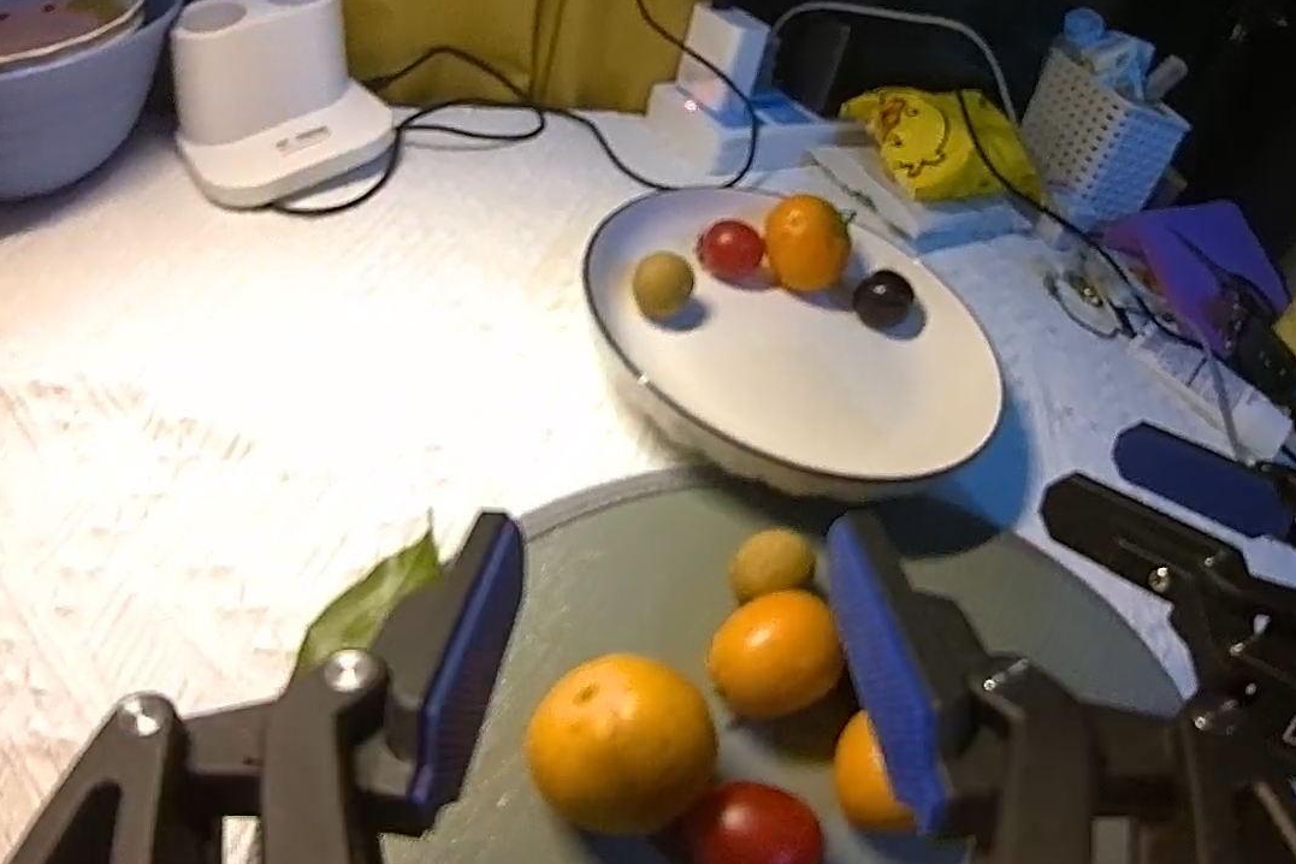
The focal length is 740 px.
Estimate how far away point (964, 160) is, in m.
0.395
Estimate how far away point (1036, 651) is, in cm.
22.2
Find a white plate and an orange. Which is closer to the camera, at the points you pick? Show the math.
White plate: pixel (771, 383), depth ≈ 28.9 cm
Orange: pixel (617, 747), depth ≈ 13.5 cm
Depths: 13.5 < 28.9
Closer: orange
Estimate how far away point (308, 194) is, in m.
0.309
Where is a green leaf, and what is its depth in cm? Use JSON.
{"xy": [350, 622], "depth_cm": 17.6}
